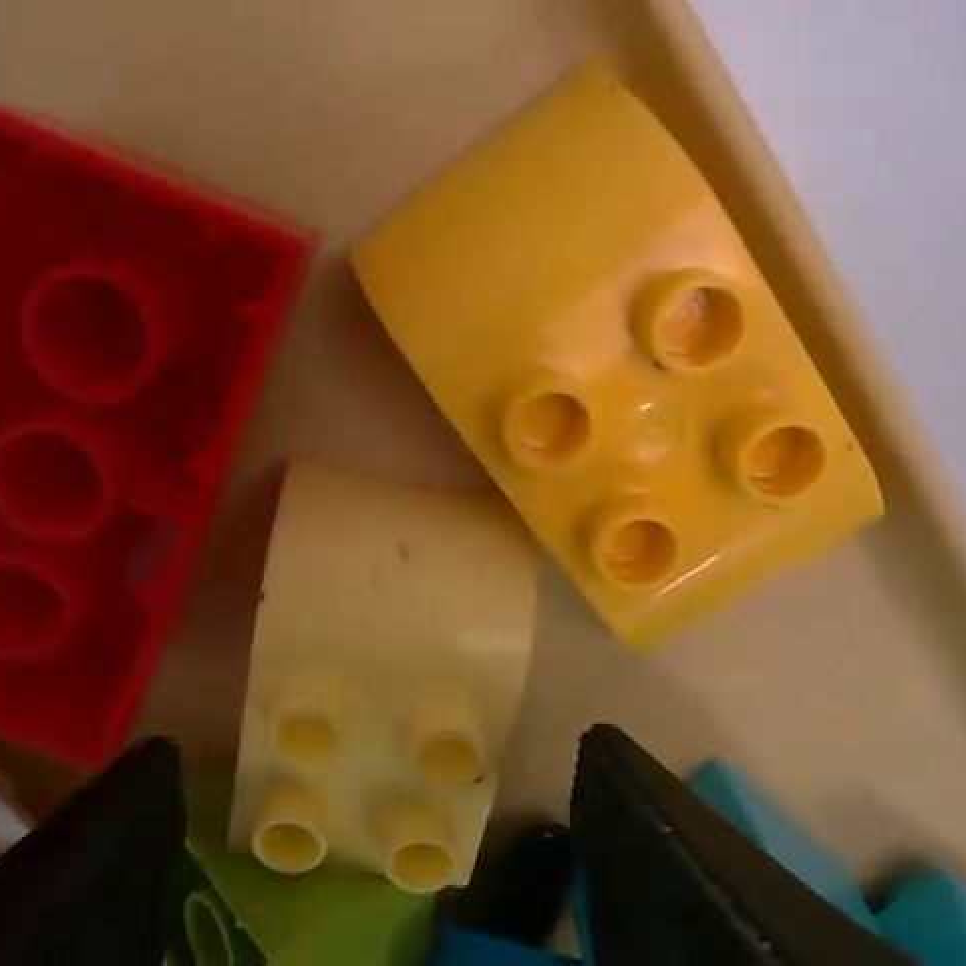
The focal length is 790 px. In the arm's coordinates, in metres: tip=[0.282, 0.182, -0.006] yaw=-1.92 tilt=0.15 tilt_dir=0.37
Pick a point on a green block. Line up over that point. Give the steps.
Green block: at (323, 916)
Going straight down, the gripper lands at: (382, 767)
Offset right in the image ≈ -0.007 m
Offset up in the image ≈ -0.021 m
Image right, in the arm's axes = (cos(yaw), sin(yaw)) = (cos(-1.92), sin(-1.92)) = (-0.342, -0.940)
Image up, in the arm's axes = (-sin(yaw), cos(yaw)) = (0.940, -0.342)
Move = offset right × image right + offset up × image up = -0.007 × (-0.342, -0.940) + (-0.021) × (0.940, -0.342) = (-0.017, 0.014) m
Target = tip + move = (0.282, 0.182) + (-0.017, 0.014) = (0.265, 0.196) m
Distance to move = √((-0.017)² + 0.014²) = 0.022 m
Lined up to begin with (within 0.02 m)? 0.022 ≥ 0.02, so no
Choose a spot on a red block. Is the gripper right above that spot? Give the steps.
Red block: at (190, 282)
Going straight down, the gripper lands at: (382, 767)
Offset right in the image ≈ -0.019 m
Offset up in the image ≈ 0.058 m
Image right, in the arm's axes = (cos(yaw), sin(yaw)) = (cos(-1.92), sin(-1.92)) = (-0.342, -0.940)
Image up, in the arm's axes = (-sin(yaw), cos(yaw)) = (0.940, -0.342)
Move = offset right × image right + offset up × image up = -0.019 × (-0.342, -0.940) + 0.058 × (0.940, -0.342) = (0.061, -0.002) m
Target = tip + move = (0.282, 0.182) + (0.061, -0.002) = (0.343, 0.180) m
Distance to move = √(0.061² + (-0.002)²) = 0.061 m
Lined up (within 0.02 m)? 0.061 ≥ 0.02, so no
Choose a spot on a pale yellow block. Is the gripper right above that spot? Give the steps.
Pale yellow block: at (391, 574)
Going straight down, the gripper lands at: (382, 767)
Offset right in the image ≈ 0.001 m
Offset up in the image ≈ 0.025 m
Image right, in the arm's axes = (cos(yaw), sin(yaw)) = (cos(-1.92), sin(-1.92)) = (-0.342, -0.940)
Image up, in the arm's axes = (-sin(yaw), cos(yaw)) = (0.940, -0.342)
Move = offset right × image right + offset up × image up = 0.001 × (-0.342, -0.940) + 0.025 × (0.940, -0.342) = (0.023, -0.009) m
Target = tip + move = (0.282, 0.182) + (0.023, -0.009) = (0.305, 0.173) m
Distance to move = √(0.023² + (-0.009)²) = 0.025 m
Lined up (within 0.02 m)? 0.025 ≥ 0.02, so no
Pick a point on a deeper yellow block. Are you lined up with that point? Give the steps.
Deeper yellow block: at (622, 343)
Going straight down, the gripper lands at: (382, 767)
Offset right in the image ≈ 0.024 m
Offset up in the image ≈ 0.052 m
Image right, in the arm's axes = (cos(yaw), sin(yaw)) = (cos(-1.92), sin(-1.92)) = (-0.342, -0.940)
Image up, in the arm's axes = (-sin(yaw), cos(yaw)) = (0.940, -0.342)
Move = offset right × image right + offset up × image up = 0.024 × (-0.342, -0.940) + 0.052 × (0.940, -0.342) = (0.041, -0.040) m
Target = tip + move = (0.282, 0.182) + (0.041, -0.040) = (0.323, 0.142) m
Distance to move = √(0.041² + (-0.040)²) = 0.057 m
Lined up (within 0.02 m)? 0.057 ≥ 0.02, so no
